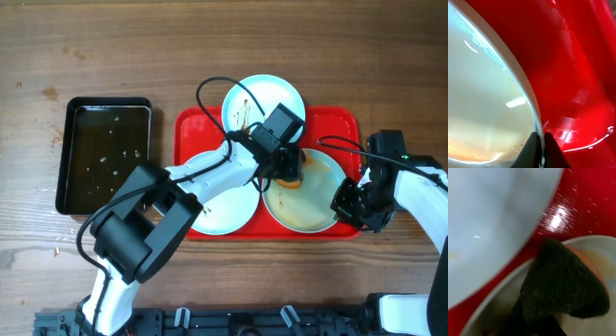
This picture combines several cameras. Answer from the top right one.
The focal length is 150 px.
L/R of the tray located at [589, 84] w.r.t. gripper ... right
